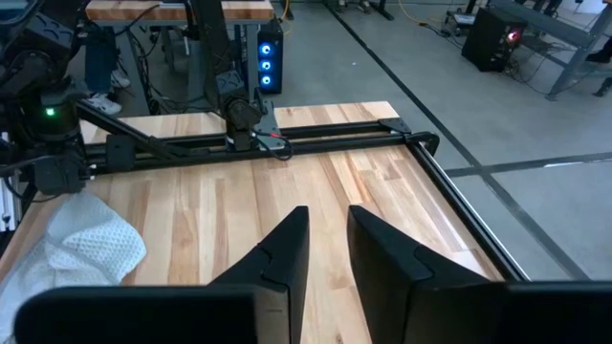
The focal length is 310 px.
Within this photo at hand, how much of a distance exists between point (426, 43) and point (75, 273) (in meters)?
4.07

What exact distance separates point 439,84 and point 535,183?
132.5 cm

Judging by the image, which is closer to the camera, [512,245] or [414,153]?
[414,153]

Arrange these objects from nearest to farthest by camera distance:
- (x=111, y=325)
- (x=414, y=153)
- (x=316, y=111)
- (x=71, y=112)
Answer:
1. (x=111, y=325)
2. (x=71, y=112)
3. (x=414, y=153)
4. (x=316, y=111)

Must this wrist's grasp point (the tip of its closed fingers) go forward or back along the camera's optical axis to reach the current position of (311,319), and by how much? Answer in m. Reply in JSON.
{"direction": "forward", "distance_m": 0.300}

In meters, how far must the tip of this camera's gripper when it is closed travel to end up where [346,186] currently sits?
0.49

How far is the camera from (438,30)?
4.07 metres

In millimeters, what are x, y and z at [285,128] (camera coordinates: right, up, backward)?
(-41, 93, -692)

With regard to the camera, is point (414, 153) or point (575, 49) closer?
point (414, 153)

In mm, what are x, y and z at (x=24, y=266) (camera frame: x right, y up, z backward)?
(-365, -125, -403)

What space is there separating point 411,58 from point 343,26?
1.11m

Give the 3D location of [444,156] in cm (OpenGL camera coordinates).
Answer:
(93.6, 9.6, -207.6)

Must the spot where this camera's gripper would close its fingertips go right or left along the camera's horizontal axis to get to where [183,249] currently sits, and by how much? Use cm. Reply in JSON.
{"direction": "left", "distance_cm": 19.5}

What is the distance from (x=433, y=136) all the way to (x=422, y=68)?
2782 mm

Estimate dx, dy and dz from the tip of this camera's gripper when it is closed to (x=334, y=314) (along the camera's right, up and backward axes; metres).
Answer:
(0.030, -0.175, -0.307)

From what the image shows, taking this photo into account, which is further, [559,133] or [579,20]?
[579,20]

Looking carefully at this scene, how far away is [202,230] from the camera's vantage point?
0.50 metres

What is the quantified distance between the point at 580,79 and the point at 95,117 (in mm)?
4130

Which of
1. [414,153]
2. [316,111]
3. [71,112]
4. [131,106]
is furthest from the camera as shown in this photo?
[131,106]

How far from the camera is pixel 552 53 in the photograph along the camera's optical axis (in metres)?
2.95

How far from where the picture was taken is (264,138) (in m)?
0.64

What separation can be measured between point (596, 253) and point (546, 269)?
340mm

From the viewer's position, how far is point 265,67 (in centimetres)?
232.4

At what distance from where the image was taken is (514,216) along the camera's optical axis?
1.72 meters

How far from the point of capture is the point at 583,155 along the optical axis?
2.19 metres

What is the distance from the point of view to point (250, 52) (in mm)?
1678

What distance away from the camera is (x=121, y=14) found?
4.230ft
